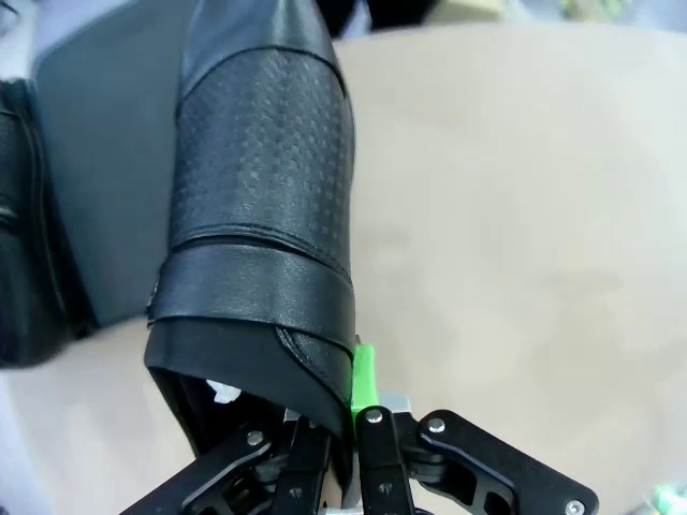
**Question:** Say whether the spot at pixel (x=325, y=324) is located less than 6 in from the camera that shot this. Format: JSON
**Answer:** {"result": true}

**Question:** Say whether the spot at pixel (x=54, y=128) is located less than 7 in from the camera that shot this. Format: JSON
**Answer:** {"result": false}

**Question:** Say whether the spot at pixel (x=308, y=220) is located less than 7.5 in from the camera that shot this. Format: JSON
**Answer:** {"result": true}

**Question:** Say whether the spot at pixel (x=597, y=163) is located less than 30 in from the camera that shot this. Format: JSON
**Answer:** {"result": true}

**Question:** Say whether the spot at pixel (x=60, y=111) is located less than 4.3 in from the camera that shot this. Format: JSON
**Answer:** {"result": false}

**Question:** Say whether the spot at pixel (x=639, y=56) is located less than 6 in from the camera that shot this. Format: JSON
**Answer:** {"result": false}

